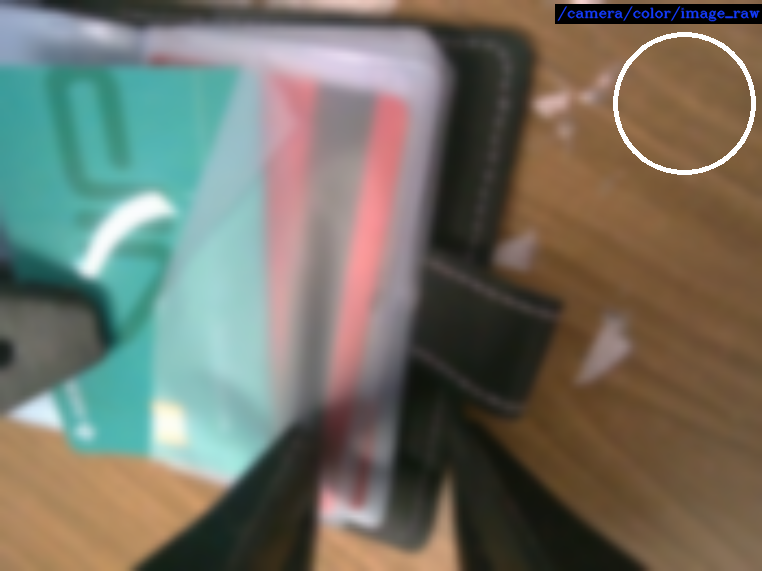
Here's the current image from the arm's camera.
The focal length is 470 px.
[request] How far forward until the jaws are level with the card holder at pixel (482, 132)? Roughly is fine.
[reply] 11 millimeters.
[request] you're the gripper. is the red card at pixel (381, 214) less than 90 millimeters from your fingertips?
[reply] Yes.
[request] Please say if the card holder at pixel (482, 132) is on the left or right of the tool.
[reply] Right.
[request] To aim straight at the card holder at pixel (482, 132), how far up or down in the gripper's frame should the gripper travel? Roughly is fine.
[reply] Up 60 millimeters.
